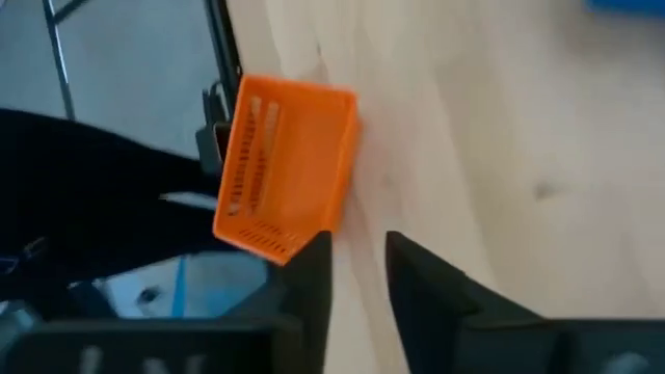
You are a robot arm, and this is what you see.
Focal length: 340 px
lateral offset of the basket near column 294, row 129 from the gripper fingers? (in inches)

2 to the left

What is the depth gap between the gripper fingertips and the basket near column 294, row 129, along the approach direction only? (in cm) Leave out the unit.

21

